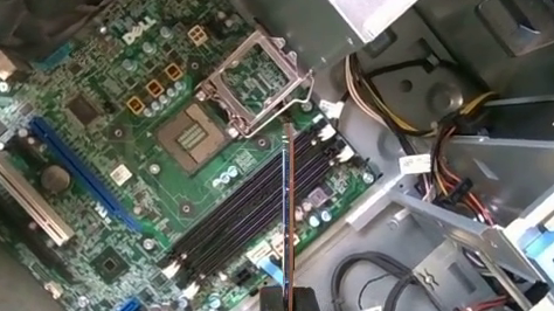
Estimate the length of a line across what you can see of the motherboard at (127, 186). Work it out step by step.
Physical size ≈ 24.5 cm
Opposite edges: (30, 271), (283, 52)
Size in pixels = √((283 - 30)² + (271 - 52)²) = 335 px
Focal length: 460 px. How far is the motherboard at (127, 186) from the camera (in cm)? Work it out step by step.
Distance = focal length × physical size / size in pixels = 460 × 24.5 / 335 = 33.6 cm
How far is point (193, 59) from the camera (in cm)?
33.8
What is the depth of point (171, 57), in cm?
33.6
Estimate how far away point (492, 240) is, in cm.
23.2
